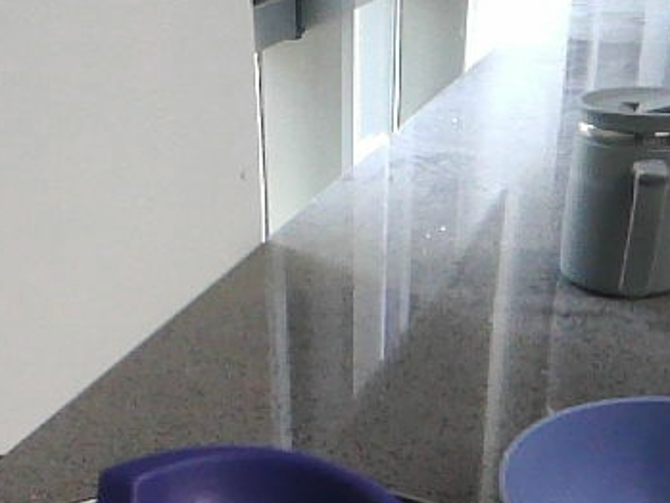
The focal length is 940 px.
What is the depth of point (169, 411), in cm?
53.9
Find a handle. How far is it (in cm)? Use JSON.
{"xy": [649, 173], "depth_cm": 58.9}
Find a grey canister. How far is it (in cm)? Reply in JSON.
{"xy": [632, 208], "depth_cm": 60.7}
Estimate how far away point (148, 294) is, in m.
0.62
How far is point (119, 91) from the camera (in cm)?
55.1
